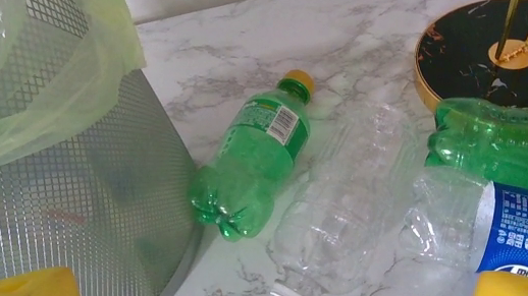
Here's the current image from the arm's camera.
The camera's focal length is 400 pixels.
If the gripper drifted off the orange-capped green bottle at (253,159) and ended up over the blue-labelled bottle at (518,230), which way did it drift, left or right? -> Right.
If the photo were cut along a vertical line running between the orange-capped green bottle at (253,159) and the blue-labelled bottle at (518,230), which piece would hold the blue-labelled bottle at (518,230), the right or left one? -> Right.
